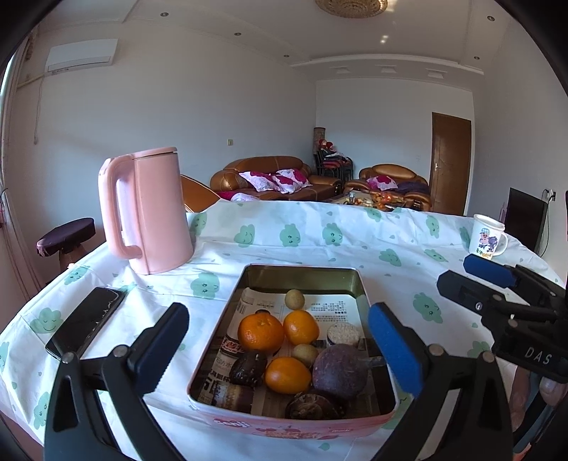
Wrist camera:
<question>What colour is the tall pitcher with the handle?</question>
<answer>Light pink</answer>
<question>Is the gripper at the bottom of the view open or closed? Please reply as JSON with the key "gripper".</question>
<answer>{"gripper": "open"}</answer>
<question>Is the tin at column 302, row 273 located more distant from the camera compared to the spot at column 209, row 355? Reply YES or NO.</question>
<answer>YES</answer>
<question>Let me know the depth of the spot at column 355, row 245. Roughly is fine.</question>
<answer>about 44 centimetres</answer>
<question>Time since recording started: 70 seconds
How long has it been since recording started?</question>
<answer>70 seconds</answer>
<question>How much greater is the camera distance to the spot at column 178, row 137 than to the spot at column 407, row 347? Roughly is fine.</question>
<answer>about 207 centimetres</answer>
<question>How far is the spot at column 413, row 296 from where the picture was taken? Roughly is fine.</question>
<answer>about 27 centimetres</answer>
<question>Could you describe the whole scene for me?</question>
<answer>A table with a patterned white cloth stands in a bright room, holding a pan of mixed round items on newspaper, a pitcher, a phone and a mug. Behind it is a living area with leather sofas, cushions and a wooden door. Black gripper parts reach in from the bottom and right edges.</answer>
